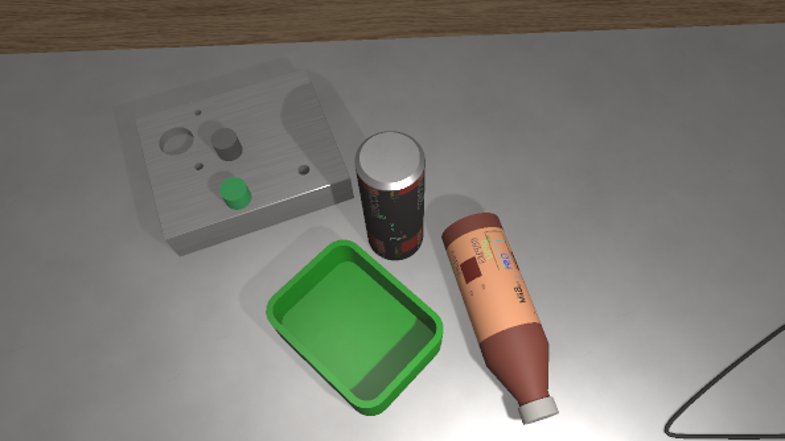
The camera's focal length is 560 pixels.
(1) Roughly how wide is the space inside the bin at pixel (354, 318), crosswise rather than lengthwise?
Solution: 9 cm
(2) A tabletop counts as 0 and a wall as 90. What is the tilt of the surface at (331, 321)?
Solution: 0°
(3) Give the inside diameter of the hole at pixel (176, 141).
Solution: 3 cm
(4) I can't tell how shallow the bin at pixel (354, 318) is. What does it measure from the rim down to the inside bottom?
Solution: 3 cm
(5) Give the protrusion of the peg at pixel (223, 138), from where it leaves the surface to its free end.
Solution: 2 cm
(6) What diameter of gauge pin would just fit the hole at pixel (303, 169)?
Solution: 1 cm
